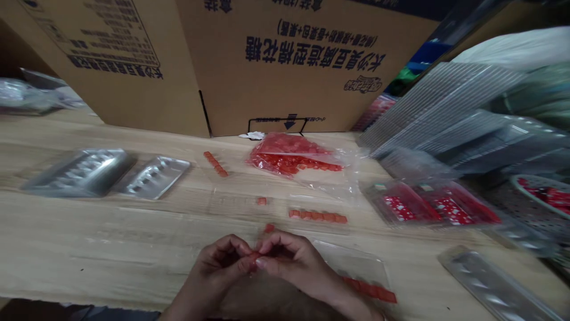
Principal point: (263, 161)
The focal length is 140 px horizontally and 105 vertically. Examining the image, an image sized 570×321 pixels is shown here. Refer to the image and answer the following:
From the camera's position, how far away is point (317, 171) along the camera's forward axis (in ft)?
1.500

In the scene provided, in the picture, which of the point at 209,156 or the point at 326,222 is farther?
the point at 209,156

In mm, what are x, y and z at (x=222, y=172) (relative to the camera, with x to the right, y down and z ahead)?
(-114, 41, 397)

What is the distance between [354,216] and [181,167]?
49.0 cm

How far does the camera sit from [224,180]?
39.5 cm

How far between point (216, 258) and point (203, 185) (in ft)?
0.744

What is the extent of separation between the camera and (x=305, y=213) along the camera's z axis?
32.8cm

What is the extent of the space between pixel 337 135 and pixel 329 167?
0.916 ft

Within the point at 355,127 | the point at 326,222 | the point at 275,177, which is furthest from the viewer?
the point at 355,127

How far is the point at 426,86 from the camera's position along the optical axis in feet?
1.295

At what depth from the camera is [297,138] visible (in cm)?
48.5

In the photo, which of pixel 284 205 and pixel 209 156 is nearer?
pixel 284 205

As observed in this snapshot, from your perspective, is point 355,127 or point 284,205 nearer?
point 284,205

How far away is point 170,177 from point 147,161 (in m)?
0.105

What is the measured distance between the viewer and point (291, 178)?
0.403 meters

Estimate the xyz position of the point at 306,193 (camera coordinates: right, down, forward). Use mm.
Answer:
(117, 114, 380)

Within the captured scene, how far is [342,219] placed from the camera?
13.16 inches

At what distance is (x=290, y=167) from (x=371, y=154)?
1.161ft

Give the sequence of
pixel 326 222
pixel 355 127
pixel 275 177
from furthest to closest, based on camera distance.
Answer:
pixel 355 127 → pixel 275 177 → pixel 326 222

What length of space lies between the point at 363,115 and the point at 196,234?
2.663 feet

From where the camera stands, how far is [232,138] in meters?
0.530

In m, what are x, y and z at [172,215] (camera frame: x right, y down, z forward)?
(-0.196, 0.157, 0.306)

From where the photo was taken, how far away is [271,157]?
0.417 m
